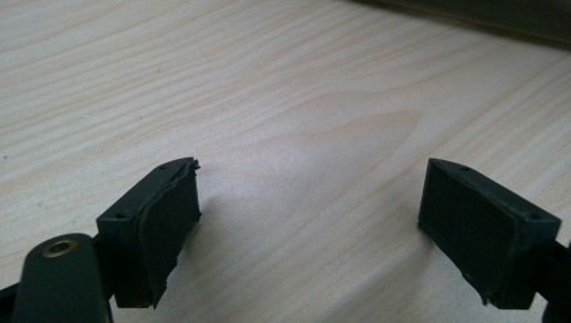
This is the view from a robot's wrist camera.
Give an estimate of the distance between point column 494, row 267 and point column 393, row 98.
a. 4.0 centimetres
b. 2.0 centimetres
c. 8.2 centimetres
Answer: c
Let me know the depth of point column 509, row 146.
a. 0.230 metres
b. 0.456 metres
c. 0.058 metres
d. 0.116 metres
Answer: d
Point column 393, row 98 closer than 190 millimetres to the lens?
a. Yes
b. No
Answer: a
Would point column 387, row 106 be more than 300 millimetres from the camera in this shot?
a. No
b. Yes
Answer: a
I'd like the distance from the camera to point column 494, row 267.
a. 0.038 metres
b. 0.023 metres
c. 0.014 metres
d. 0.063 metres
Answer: d
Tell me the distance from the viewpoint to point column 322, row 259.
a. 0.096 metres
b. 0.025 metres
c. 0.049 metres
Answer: a
